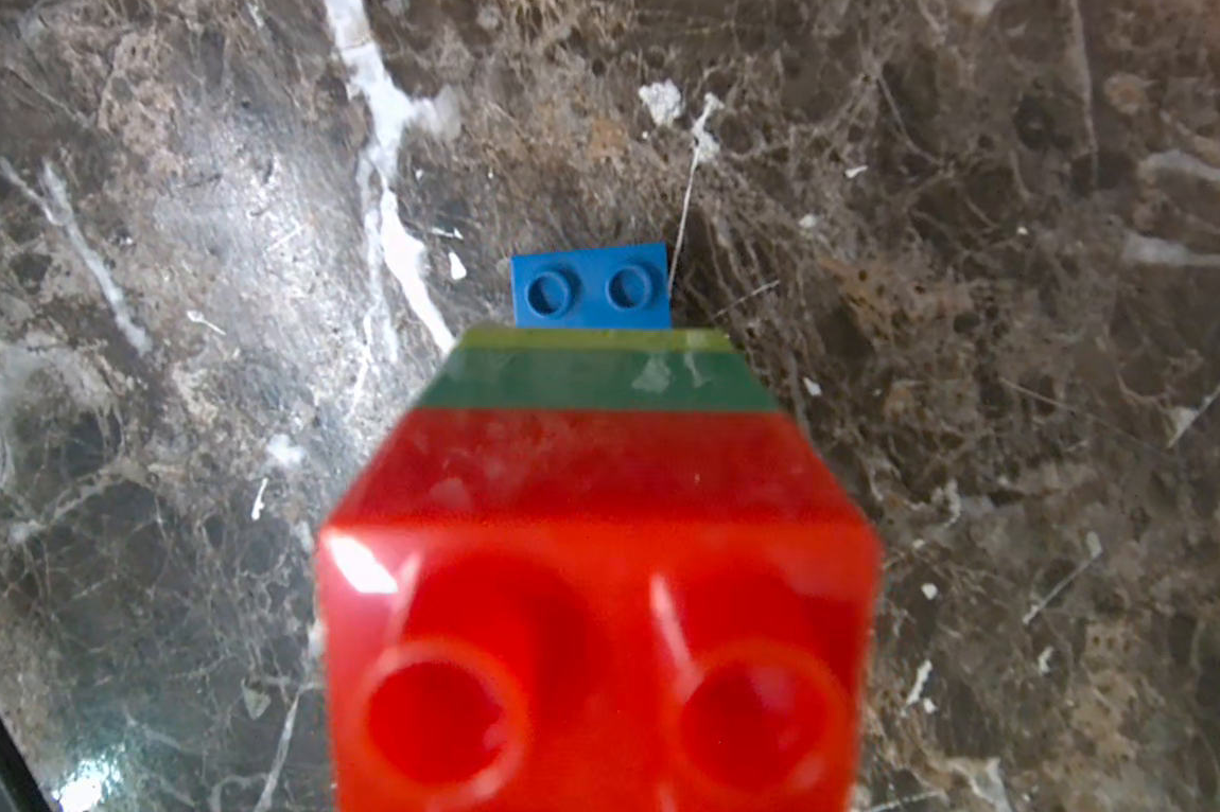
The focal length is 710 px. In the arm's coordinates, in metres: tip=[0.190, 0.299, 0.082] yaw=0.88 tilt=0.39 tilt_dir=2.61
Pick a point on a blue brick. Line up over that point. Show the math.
Blue brick: pixel (595, 285)
Spot straight below the gripper: (614, 545)
Gap right in the image ≈ -0.003 m
Gap up in the image ≈ 0.057 m
Image right, in the arm's axes = (cos(yaw), sin(yaw)) = (cos(0.88), sin(0.88)) = (0.637, 0.771)
Image up, in the arm's axes = (-sin(yaw), cos(yaw)) = (-0.771, 0.637)
Move = gap right · image right + gap up · image up = -0.003 · (0.637, 0.771) + 0.057 · (-0.771, 0.637) = (-0.046, 0.034) m
New position = tip + move = (0.190, 0.299) + (-0.046, 0.034) = (0.144, 0.333) m
Distance to move = √((-0.046)² + 0.034²) = 0.057 m
Lined up before the move (within 0.02 m)? 0.057 ≥ 0.02, so no
